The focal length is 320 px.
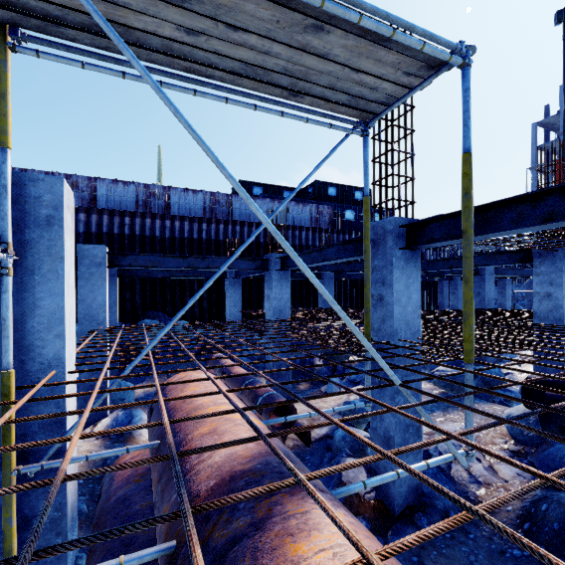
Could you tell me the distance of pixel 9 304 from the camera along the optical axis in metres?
2.80

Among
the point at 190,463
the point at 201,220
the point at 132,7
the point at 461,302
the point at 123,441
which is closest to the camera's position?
the point at 190,463

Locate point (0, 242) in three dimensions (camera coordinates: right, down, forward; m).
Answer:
(-2.46, -0.35, 2.80)

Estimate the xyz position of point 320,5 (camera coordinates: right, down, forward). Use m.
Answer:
(0.29, -2.10, 2.50)

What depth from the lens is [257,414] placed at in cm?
747

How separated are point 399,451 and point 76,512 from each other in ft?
13.4

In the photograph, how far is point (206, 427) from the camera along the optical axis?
9.57ft

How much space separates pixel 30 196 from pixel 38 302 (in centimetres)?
105

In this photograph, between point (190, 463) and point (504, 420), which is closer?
point (504, 420)

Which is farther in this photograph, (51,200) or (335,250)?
(335,250)

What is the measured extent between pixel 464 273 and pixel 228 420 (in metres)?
2.70

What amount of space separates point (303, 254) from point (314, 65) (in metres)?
5.23

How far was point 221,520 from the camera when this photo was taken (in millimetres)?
1787

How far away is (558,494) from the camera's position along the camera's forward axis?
439cm

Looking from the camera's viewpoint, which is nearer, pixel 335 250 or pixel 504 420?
pixel 504 420

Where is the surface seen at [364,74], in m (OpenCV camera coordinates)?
(0.89, -2.25, 3.53)

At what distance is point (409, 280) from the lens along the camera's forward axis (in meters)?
5.23

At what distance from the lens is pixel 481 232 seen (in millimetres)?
4080

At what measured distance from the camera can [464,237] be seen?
3.13 meters

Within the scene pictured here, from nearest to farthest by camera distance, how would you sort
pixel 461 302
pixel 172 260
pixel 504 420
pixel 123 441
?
pixel 504 420 < pixel 123 441 < pixel 172 260 < pixel 461 302

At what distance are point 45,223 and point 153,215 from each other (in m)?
15.3

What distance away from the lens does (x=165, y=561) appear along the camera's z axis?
194 cm

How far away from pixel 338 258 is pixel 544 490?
5.21 m
